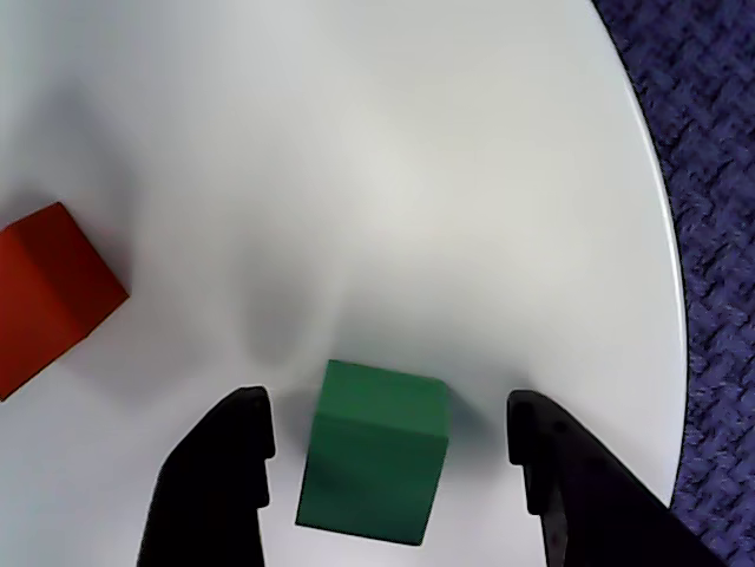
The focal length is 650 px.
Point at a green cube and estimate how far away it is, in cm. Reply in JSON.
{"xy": [379, 442], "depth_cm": 9.5}
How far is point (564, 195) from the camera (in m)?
0.100
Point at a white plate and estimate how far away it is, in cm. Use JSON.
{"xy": [415, 186], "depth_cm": 9.9}
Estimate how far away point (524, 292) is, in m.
0.107
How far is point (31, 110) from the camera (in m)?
0.086
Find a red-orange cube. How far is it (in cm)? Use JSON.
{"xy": [59, 289], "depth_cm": 8.4}
